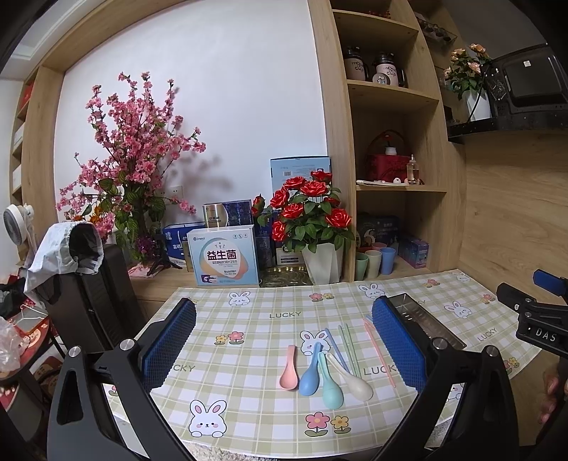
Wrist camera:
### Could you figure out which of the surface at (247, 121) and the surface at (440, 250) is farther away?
surface at (247, 121)

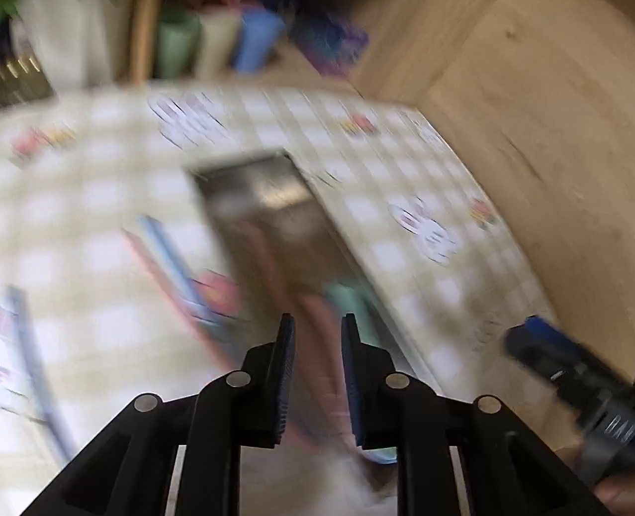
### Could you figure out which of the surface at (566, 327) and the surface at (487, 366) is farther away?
surface at (566, 327)

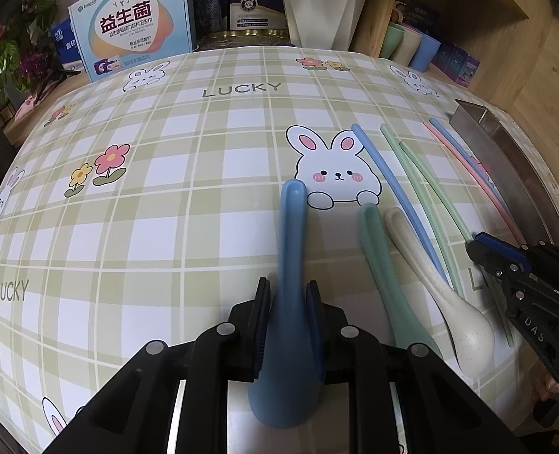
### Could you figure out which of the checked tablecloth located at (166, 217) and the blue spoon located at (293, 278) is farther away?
checked tablecloth

